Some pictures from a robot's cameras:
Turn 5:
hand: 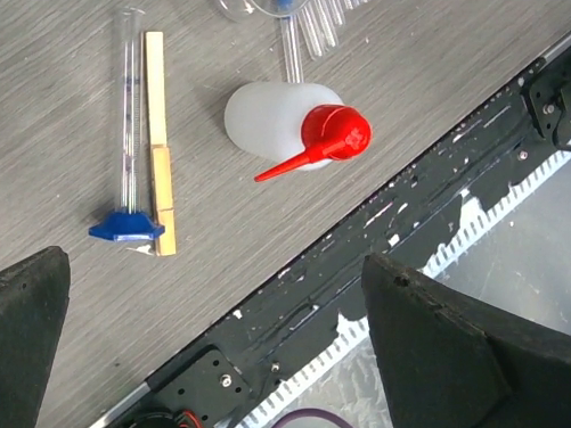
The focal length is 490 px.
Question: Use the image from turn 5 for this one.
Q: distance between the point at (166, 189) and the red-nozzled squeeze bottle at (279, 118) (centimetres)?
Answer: Roughly 11.4 cm.

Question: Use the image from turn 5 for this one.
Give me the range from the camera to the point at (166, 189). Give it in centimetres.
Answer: Roughly 38.0 cm.

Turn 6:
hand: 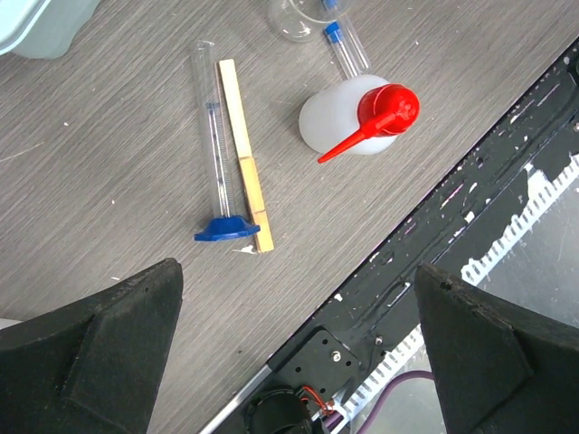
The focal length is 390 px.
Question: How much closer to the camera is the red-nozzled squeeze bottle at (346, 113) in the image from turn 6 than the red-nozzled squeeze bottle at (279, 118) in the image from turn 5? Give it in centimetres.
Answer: 4.5 cm.

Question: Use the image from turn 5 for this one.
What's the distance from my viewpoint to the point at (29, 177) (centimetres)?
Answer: Roughly 34.5 cm.

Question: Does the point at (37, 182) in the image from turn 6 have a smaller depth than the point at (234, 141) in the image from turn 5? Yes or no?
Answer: Yes.

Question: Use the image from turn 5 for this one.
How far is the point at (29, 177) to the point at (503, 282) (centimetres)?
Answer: Roughly 52.5 cm.

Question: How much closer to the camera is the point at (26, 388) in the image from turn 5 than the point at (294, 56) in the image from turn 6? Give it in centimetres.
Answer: 25.4 cm.

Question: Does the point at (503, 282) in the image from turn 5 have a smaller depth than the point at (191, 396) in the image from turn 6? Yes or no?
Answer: No.

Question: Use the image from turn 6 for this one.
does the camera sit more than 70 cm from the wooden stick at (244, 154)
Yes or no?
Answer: No.

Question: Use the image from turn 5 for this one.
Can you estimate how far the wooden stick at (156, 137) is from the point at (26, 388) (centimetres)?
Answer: Roughly 28.5 cm.

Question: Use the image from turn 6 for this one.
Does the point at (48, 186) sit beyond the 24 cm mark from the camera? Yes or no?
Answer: Yes.

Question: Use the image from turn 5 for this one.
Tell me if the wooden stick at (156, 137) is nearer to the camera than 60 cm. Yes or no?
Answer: Yes.

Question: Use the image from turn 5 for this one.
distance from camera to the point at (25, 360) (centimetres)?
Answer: Roughly 10.9 cm.

